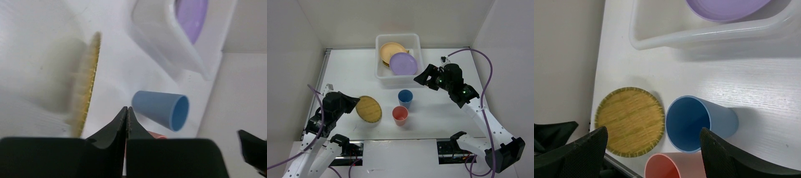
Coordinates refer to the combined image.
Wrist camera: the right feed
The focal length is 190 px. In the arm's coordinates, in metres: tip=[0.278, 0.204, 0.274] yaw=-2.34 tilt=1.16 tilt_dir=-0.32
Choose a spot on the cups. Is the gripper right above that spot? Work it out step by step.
Cups: pixel (682, 124)
Where the gripper would land: (763, 127)
Gap right in the picture: about -0.100 m
Gap up in the picture: about 0.006 m
Picture right, in the arm's axes = (cos(yaw), sin(yaw)) = (cos(-2.34), sin(-2.34)) = (-0.696, -0.718)
Picture up, in the arm's axes = (-sin(yaw), cos(yaw)) = (0.718, -0.696)
Move = gap right * picture right + gap up * picture up = -0.100 * (-0.696, -0.718) + 0.006 * (0.718, -0.696) = (0.074, 0.068) m
Target = tip + move = (0.278, 0.204) + (0.074, 0.068) = (0.352, 0.272) m
Length of the move = sqrt(0.074^2 + 0.068^2) = 0.100 m
Lined up (within 0.02 m)? 0.100 >= 0.02, so no
